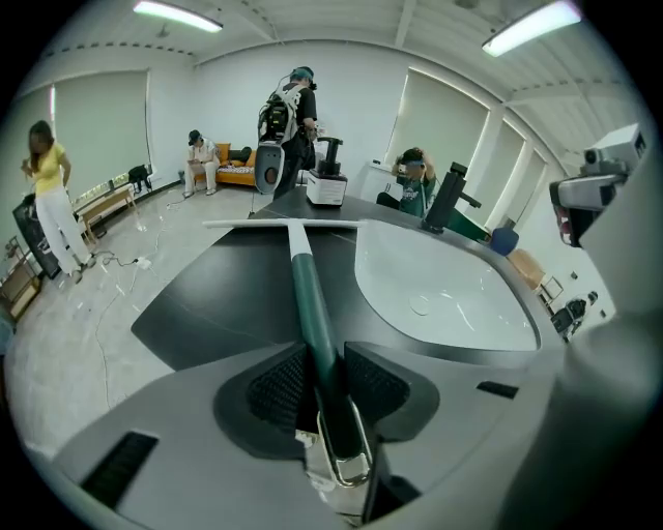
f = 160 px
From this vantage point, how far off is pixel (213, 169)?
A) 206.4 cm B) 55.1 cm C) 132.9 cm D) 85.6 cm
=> A)
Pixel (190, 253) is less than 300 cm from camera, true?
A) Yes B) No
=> A)
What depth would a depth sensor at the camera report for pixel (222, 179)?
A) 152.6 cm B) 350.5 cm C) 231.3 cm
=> C)
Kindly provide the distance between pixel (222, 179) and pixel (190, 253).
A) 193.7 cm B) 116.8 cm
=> A)
